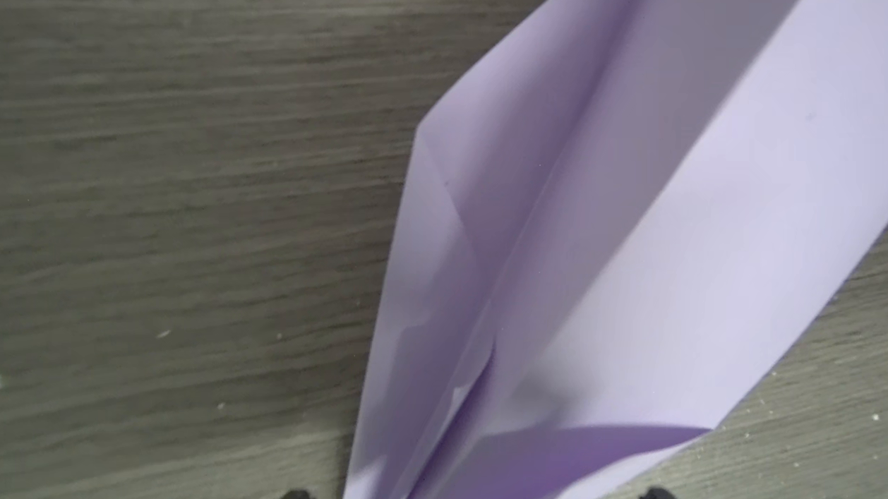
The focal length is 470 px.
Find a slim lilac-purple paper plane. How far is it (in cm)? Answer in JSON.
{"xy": [551, 372], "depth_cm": 9.6}
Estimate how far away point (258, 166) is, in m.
0.118
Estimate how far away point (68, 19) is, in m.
0.107
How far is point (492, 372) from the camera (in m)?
0.106
